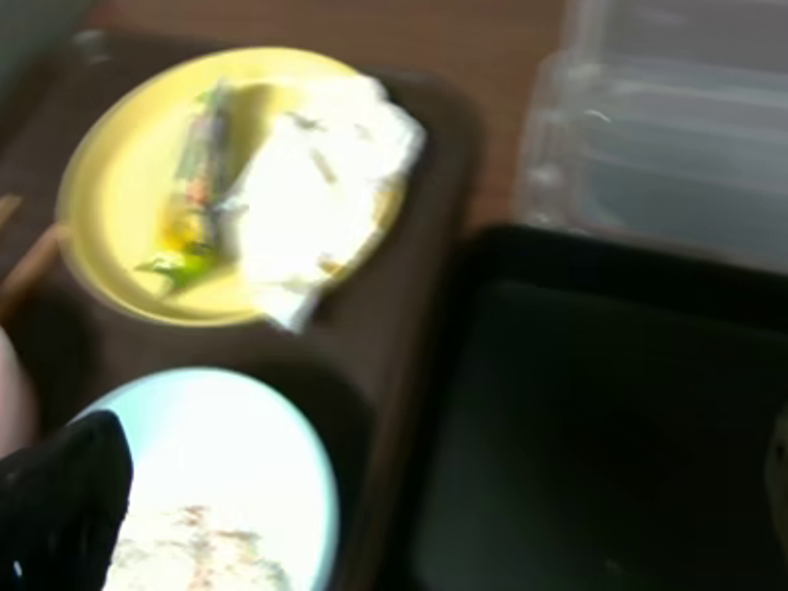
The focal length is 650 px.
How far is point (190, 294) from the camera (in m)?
0.33
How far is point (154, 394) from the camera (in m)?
0.27
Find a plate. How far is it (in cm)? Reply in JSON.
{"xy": [222, 440], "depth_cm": 28.6}
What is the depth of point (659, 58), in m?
0.37
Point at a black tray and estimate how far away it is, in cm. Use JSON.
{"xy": [629, 358], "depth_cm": 30.9}
